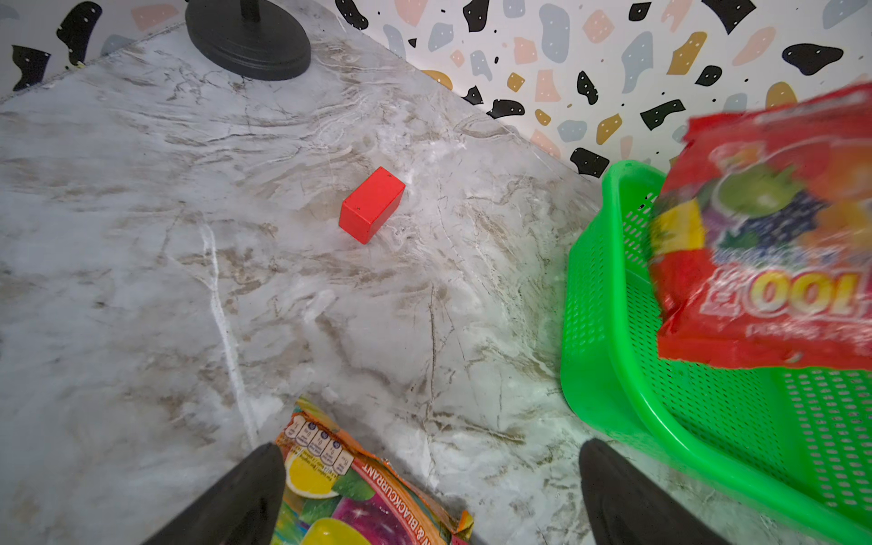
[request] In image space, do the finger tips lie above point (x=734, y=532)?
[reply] Yes
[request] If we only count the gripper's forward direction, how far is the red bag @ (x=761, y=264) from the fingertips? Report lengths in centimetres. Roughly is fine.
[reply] About 10 centimetres
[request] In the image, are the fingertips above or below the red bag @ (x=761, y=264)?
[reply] Below
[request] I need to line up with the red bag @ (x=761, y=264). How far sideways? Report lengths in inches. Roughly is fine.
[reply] Right by 8 inches
